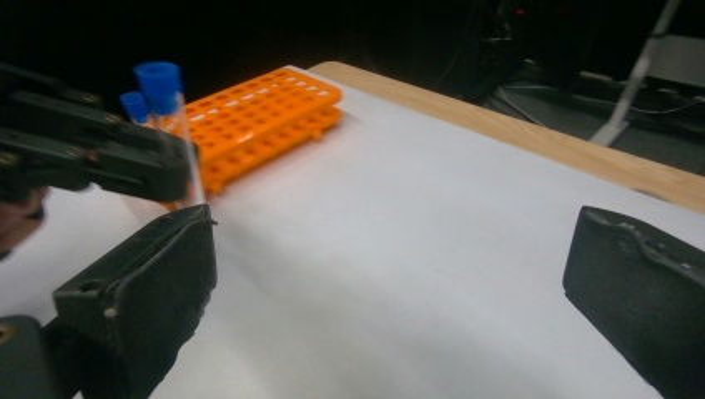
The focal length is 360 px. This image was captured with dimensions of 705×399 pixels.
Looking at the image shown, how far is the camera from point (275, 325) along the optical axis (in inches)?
10.36

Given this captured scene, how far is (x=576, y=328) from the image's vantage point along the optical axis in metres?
0.247

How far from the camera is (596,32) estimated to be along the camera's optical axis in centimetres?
136.0

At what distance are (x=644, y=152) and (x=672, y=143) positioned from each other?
145mm

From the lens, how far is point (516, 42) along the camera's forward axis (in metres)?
1.826

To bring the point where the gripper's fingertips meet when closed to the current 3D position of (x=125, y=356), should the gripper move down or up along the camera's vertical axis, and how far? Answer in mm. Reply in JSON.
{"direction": "down", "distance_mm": 19}

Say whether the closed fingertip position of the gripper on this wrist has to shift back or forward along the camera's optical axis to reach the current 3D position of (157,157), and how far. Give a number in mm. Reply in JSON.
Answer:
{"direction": "forward", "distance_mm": 58}

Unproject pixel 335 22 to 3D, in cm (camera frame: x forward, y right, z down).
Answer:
(149.1, -7.0, -73.2)

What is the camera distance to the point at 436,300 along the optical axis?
270mm

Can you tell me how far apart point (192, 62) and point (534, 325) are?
3.485 ft

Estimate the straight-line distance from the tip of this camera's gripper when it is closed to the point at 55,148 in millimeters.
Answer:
145

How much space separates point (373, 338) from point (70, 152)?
0.669 ft

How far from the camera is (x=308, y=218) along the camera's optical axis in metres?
0.345

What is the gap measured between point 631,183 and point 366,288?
1.032 ft

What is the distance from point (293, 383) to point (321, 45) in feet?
4.781

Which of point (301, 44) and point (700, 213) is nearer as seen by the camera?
point (700, 213)

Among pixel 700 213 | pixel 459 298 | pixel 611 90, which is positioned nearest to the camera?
pixel 459 298

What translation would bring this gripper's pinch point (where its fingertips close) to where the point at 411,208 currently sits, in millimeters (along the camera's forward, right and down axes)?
(234, 48, 3)

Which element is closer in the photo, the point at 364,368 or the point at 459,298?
the point at 364,368

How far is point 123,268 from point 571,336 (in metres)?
0.274

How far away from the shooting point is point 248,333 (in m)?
0.259

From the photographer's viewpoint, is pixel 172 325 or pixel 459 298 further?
pixel 459 298

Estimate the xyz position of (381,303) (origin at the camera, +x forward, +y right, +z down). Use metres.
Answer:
(0.271, 0.022, 0.078)

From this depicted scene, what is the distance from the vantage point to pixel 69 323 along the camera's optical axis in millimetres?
56

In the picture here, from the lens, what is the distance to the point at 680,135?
57.81 inches

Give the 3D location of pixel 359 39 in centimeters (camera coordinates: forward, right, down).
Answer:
(161.5, 3.6, -71.7)

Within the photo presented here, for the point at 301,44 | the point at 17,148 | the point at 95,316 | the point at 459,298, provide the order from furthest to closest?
the point at 301,44 > the point at 459,298 > the point at 17,148 > the point at 95,316
